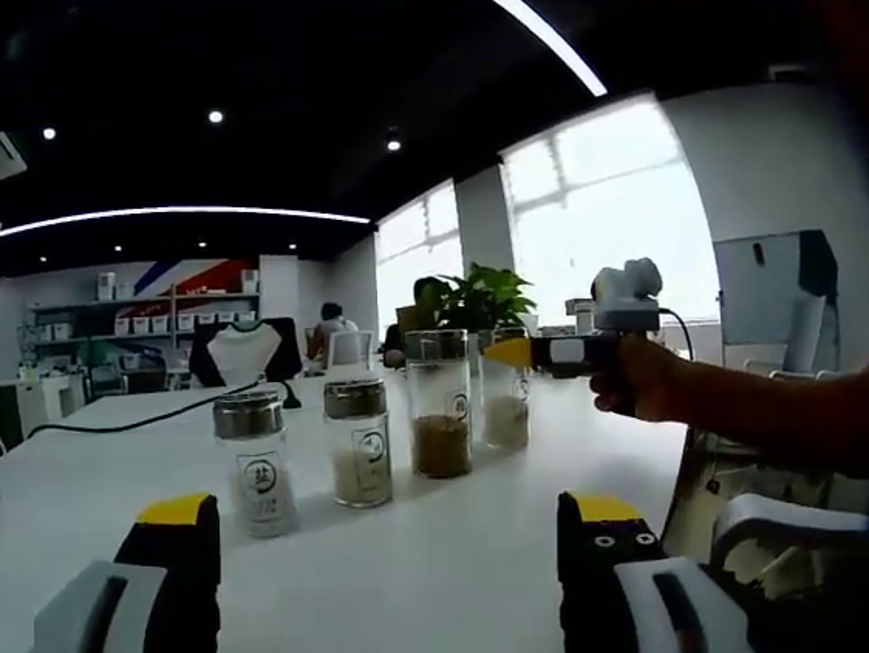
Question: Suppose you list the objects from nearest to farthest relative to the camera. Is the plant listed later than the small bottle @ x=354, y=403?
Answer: yes

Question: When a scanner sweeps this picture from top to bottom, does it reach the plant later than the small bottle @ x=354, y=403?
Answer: no

